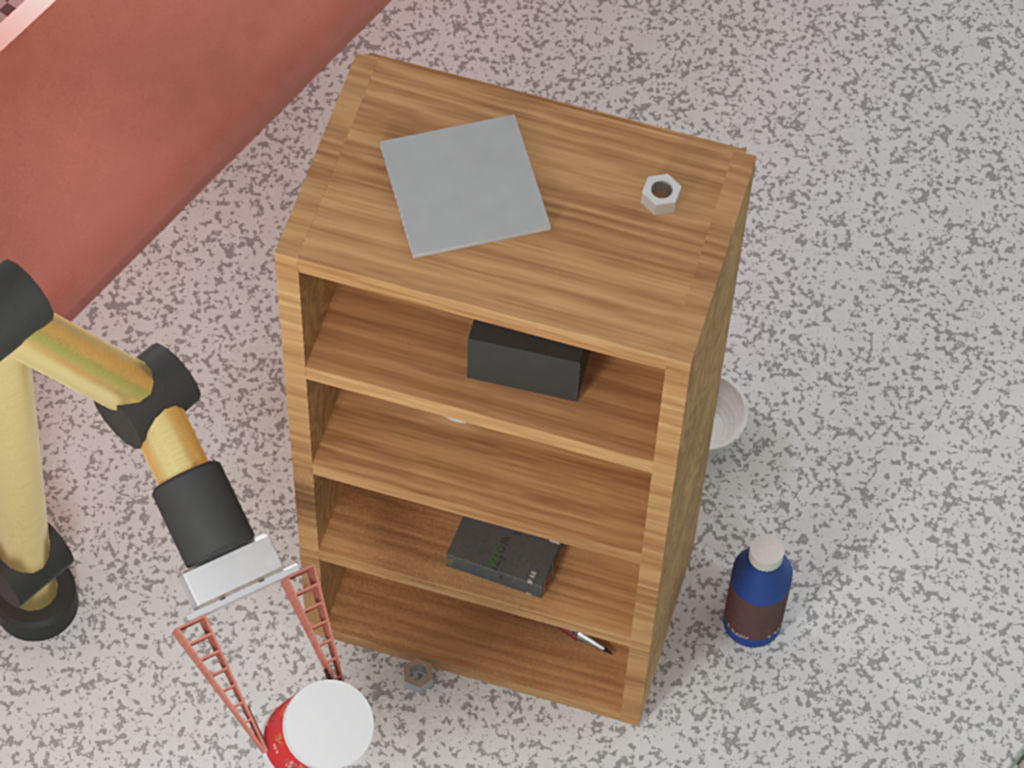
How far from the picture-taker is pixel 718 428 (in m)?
2.818

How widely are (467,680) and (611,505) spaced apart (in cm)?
34.3

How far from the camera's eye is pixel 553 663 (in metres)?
2.674

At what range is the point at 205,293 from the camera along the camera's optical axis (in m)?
2.888

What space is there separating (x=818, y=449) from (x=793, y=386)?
7.2cm

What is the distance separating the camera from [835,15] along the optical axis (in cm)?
308.0

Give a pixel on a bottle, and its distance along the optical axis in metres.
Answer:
[319,727], 2.225 metres

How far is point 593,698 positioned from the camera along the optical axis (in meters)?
2.657

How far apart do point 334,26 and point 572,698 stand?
0.795m

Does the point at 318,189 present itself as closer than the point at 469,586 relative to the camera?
Yes

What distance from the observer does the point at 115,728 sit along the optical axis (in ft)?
8.696

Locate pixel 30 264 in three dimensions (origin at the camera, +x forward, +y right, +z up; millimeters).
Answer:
(2780, -452, 112)

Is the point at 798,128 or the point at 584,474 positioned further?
the point at 798,128

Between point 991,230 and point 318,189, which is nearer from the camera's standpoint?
point 318,189

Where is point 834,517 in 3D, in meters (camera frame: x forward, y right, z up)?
(2.777, 0.302, -0.125)

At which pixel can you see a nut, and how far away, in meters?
(664, 186), 2.193 meters

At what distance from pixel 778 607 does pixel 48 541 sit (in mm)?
649

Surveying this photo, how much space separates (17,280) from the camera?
219.7 centimetres

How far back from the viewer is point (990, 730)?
2669 millimetres
